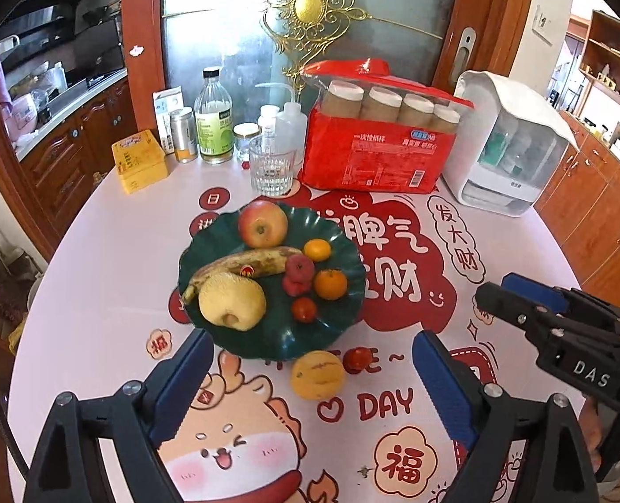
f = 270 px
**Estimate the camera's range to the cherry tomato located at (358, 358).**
280 mm

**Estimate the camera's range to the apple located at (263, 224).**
347 mm

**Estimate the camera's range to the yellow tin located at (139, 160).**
430 mm

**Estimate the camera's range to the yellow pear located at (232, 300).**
258 mm

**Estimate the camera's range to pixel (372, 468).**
215 mm

